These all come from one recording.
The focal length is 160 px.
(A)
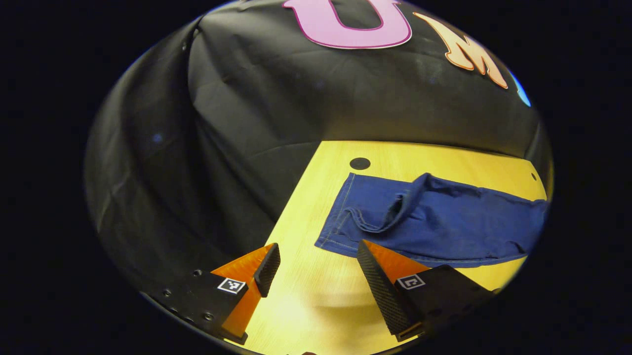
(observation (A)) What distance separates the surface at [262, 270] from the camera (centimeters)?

8.5

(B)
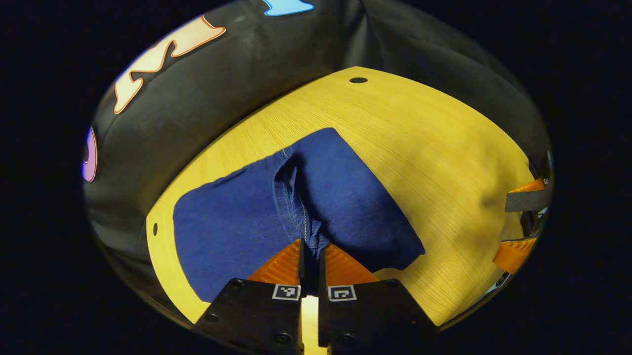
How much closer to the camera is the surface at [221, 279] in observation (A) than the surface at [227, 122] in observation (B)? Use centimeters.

29.3

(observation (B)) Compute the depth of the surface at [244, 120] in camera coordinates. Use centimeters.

36.9

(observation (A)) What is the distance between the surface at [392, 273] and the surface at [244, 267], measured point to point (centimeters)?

9.6

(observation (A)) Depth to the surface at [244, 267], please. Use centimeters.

8.3

